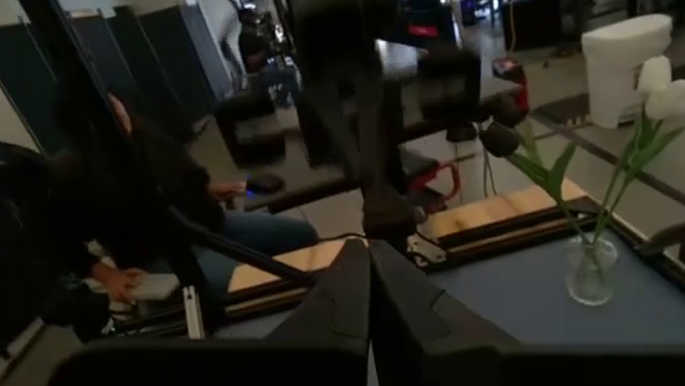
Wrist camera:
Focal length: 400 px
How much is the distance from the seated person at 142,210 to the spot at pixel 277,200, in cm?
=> approximately 45.1 cm
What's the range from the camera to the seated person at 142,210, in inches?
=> approximately 24.4 in
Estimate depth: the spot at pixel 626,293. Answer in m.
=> approximately 0.591 m
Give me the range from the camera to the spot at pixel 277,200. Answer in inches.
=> approximately 41.3 in
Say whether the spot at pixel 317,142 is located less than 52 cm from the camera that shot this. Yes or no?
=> yes
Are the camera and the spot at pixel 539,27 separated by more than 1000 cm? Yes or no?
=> no
